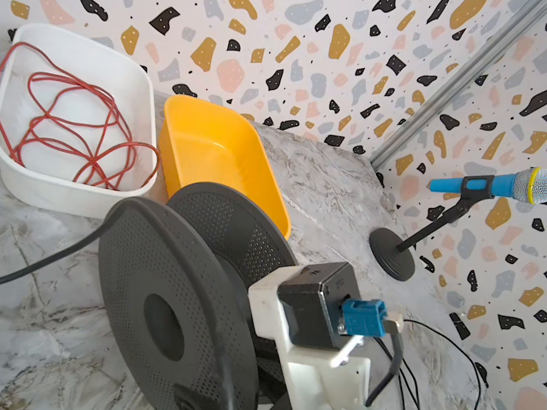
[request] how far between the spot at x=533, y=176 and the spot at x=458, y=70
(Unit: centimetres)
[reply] 37.8 cm.
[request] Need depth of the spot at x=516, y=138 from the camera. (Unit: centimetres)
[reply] 78.0 cm.
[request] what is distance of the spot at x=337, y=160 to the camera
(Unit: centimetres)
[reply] 84.3 cm.
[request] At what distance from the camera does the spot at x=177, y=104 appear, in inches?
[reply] 20.1 in.
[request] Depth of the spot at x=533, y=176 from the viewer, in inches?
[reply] 22.0 in.
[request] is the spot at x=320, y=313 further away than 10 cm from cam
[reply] Yes.
